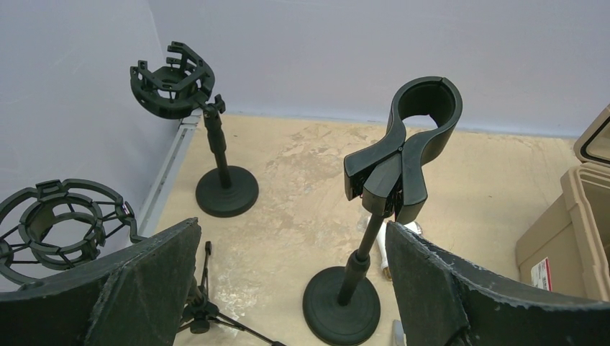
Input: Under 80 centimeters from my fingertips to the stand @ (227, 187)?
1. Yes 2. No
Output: 1
